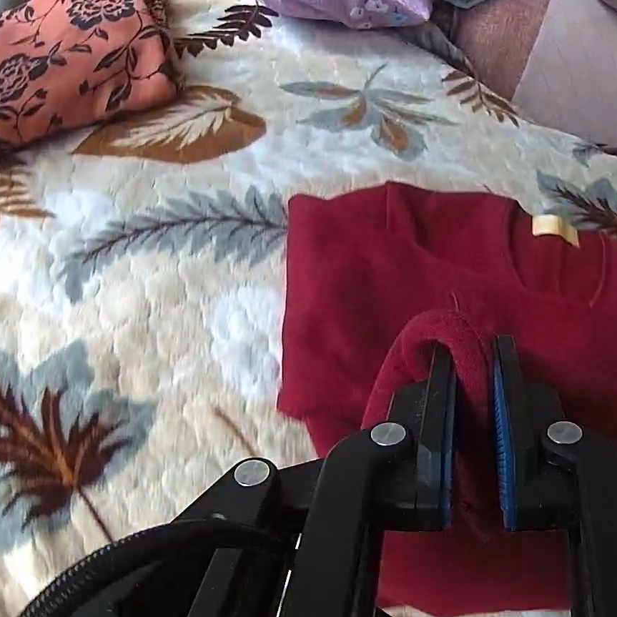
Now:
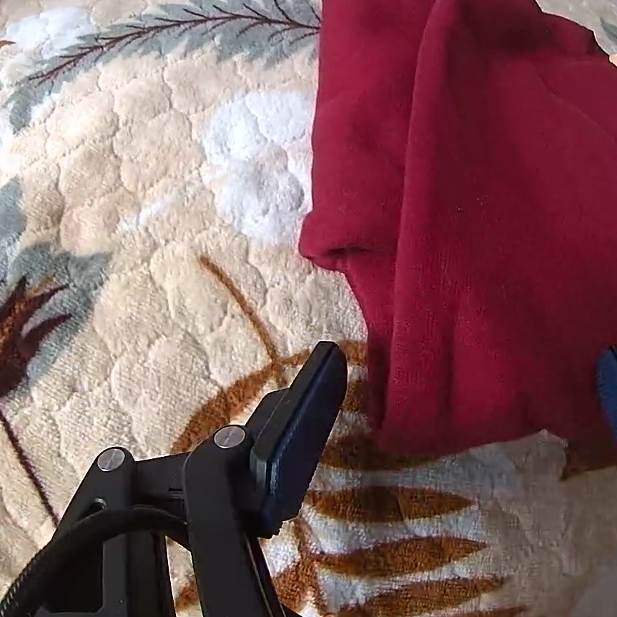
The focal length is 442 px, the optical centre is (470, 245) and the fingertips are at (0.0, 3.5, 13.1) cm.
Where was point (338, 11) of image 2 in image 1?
[298, 232]
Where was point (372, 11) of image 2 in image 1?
[320, 228]
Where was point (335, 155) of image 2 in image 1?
[298, 347]
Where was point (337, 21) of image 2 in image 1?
[297, 241]
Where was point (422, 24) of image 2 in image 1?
[358, 235]
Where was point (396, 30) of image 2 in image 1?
[339, 243]
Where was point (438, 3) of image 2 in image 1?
[371, 213]
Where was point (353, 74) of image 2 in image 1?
[308, 286]
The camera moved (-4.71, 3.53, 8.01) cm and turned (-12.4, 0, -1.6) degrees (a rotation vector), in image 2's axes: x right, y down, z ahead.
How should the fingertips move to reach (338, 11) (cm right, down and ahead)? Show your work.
Same point in image 1: (298, 232)
Lens distortion: too large to triangulate
Depth ~ 17.1 cm
Right of the camera ~ -5.9 cm
Down from the camera ~ -10.4 cm
Offset = (right, down, depth) - fingertips = (-5.9, -10.4, 17.1) - (0.0, 3.5, 13.1) = (-5.9, -13.9, 4.0) cm
Is that point where the fingertips would close? no
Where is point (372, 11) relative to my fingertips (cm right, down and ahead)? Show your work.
Same point in image 1: (320, 228)
Lens distortion: too large to triangulate
Depth ~ 17.4 cm
Right of the camera ~ -4.4 cm
Down from the camera ~ -10.5 cm
Offset = (right, down, depth) - fingertips = (-4.4, -10.5, 17.4) - (0.0, 3.5, 13.1) = (-4.4, -14.0, 4.3) cm
Is that point where the fingertips would close? no
